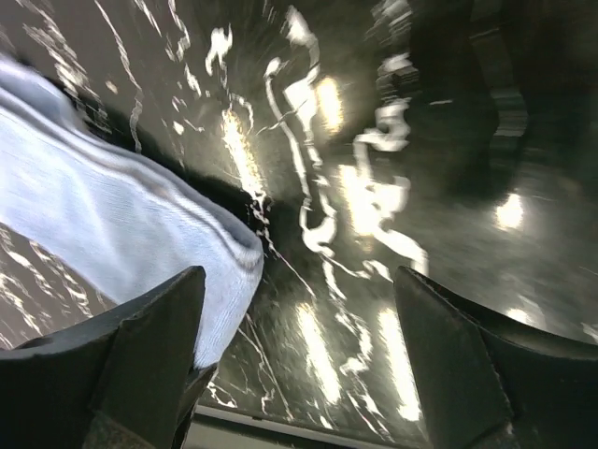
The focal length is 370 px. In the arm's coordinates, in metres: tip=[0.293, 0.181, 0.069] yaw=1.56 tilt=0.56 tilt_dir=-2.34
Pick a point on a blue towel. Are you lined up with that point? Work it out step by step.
Blue towel: at (125, 224)
Where the gripper would land: (344, 217)
Gap right in the picture ≈ -0.141 m
Gap up in the picture ≈ -0.022 m
Picture right, in the arm's axes = (cos(yaw), sin(yaw)) = (cos(1.56), sin(1.56)) = (0.011, 1.000)
Picture up, in the arm's axes = (-sin(yaw), cos(yaw)) = (-1.000, 0.011)
Move = gap right × picture right + gap up × picture up = -0.141 × (0.011, 1.000) + (-0.022) × (-1.000, 0.011) = (0.020, -0.141) m
Goal = tip + move = (0.293, 0.181) + (0.020, -0.141) = (0.313, 0.040) m
Length of the move = √(0.020² + (-0.141)²) = 0.142 m
Lined up (within 0.02 m)? 0.142 ≥ 0.02, so no
